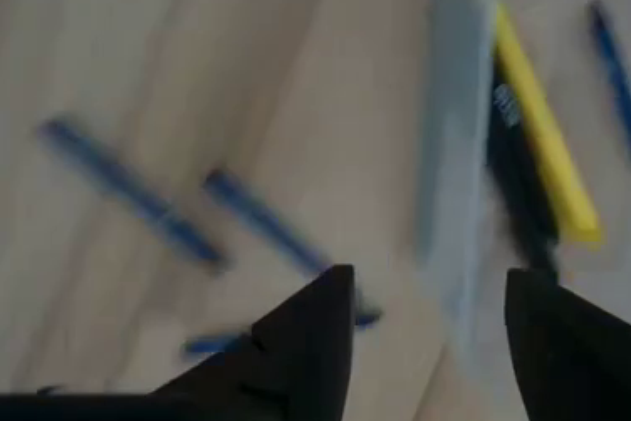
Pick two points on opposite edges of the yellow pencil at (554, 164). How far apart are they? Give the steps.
Physical size ≈ 11.4 cm
Endpoints: (495, 29), (588, 241)
Apparent size = sqrt((588 - 495)^2 + (241 - 29)^2) = 232 px
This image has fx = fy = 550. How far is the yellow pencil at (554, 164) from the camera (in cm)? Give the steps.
Distance from the camera = focal length * physical size / apparent size = 550 * 11.4 / 232 = 27.0 cm
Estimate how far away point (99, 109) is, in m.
0.208
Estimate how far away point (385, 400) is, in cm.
26.7
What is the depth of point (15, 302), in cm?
21.2
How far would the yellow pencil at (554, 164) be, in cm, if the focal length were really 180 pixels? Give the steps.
Distance from the camera = focal length * physical size / apparent size = 180 * 11.4 / 232 = 8.8 cm
